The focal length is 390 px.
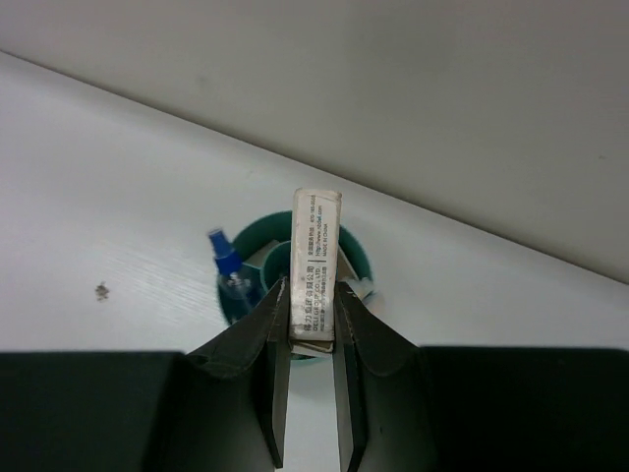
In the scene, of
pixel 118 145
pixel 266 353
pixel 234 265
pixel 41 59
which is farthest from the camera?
pixel 41 59

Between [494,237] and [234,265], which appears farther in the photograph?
[494,237]

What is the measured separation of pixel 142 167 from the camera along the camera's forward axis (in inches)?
20.32

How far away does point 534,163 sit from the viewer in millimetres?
393

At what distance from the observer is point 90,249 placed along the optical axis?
1.523ft

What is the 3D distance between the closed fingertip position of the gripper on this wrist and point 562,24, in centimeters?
27.9

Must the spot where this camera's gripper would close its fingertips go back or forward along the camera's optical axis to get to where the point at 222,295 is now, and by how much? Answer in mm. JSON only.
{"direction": "forward", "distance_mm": 209}

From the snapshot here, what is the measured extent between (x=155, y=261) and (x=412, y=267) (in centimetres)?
31.3

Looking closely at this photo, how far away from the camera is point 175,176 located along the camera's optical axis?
51.4 centimetres

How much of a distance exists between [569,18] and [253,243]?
1.073 feet

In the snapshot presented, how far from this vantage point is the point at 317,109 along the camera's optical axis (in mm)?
444

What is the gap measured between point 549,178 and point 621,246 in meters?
0.144

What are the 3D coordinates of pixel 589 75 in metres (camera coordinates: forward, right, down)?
(0.298, 0.217, -0.124)

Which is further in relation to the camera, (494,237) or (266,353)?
(494,237)

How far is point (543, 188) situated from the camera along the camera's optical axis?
41.8 centimetres

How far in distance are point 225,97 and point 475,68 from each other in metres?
0.295

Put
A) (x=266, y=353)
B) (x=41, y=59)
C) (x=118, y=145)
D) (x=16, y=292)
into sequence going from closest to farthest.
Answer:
(x=266, y=353)
(x=16, y=292)
(x=118, y=145)
(x=41, y=59)

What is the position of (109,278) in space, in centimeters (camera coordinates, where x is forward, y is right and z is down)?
(45.1, -23.6, 5.2)

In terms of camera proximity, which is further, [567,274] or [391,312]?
[567,274]

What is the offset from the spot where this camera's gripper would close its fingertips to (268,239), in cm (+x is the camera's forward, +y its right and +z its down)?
(28.3, -4.7, -1.5)

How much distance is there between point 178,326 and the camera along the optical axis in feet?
1.422

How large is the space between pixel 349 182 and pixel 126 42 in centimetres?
32.7

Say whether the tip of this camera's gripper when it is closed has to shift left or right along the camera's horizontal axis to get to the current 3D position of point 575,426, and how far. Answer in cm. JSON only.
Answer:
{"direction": "right", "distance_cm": 2.0}

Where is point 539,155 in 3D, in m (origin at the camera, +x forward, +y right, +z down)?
(0.382, 0.227, -0.078)

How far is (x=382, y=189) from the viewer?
52.8 centimetres

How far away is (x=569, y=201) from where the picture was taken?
419mm

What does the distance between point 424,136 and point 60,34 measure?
0.483 m
